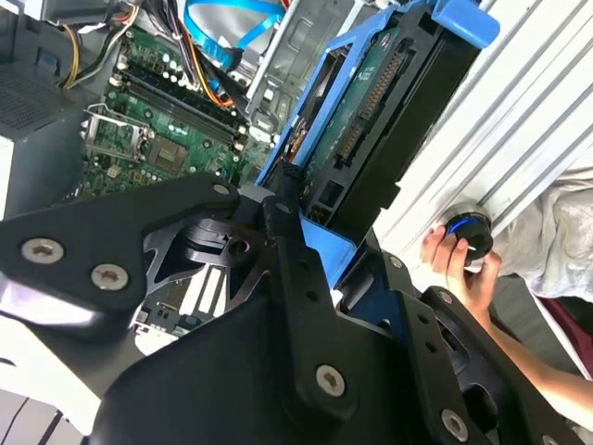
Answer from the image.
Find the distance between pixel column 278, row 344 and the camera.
about 7.2 centimeters
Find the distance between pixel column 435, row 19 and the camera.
about 10.4 centimeters
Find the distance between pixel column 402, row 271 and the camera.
about 12.3 centimeters
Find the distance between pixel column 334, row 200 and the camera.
about 12.7 centimeters
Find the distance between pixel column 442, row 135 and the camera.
about 44.9 centimeters
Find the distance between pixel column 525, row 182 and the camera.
about 47.7 centimeters
